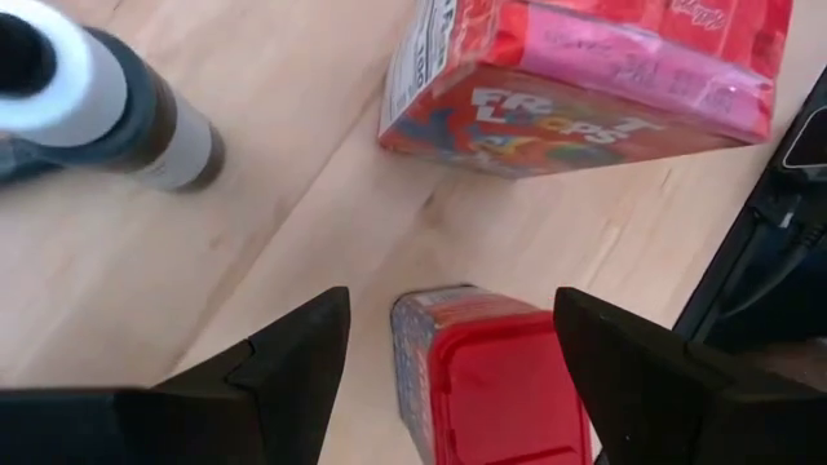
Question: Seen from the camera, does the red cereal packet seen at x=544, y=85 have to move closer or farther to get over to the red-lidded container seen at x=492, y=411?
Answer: farther

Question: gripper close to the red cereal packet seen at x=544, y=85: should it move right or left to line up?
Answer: right

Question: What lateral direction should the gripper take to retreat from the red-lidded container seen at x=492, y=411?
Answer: left

